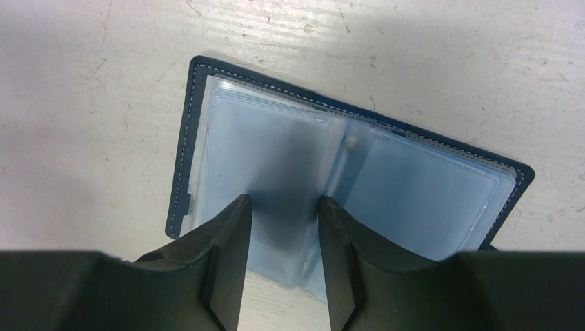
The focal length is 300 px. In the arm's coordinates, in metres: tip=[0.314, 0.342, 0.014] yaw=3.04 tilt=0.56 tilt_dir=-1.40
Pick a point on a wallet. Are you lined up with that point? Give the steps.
Wallet: at (279, 144)
Where the gripper would land: (284, 201)
Error right in the image ≈ -0.001 m
Error up in the image ≈ 0.031 m
Image right, in the arm's axes = (cos(yaw), sin(yaw)) = (cos(3.04), sin(3.04)) = (-0.995, 0.101)
Image up, in the arm's axes = (-sin(yaw), cos(yaw)) = (-0.101, -0.995)
Move = error right × image right + error up × image up = -0.001 × (-0.995, 0.101) + 0.031 × (-0.101, -0.995) = (-0.002, -0.031) m
Target = tip + move = (0.314, 0.342) + (-0.002, -0.031) = (0.312, 0.311) m
Distance to move = √((-0.002)² + (-0.031)²) = 0.031 m
Lined up (within 0.02 m)? 0.031 ≥ 0.02, so no
